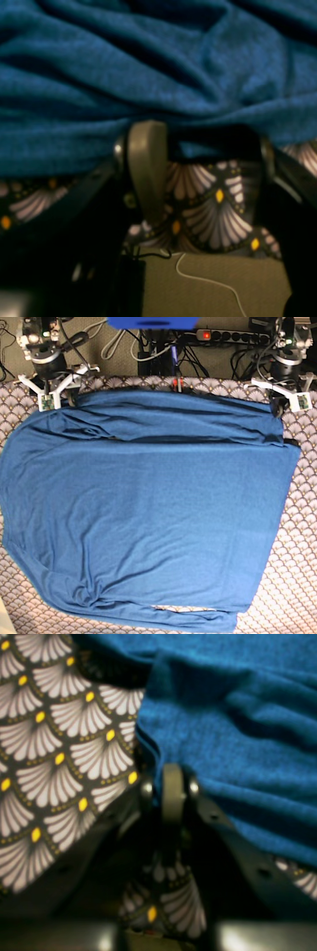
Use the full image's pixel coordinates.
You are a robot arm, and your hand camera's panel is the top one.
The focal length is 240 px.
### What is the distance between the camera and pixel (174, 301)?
804 mm

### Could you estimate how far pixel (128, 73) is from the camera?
98 mm

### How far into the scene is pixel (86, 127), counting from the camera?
101 mm

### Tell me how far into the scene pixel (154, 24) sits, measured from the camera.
102 mm

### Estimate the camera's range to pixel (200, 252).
110 mm

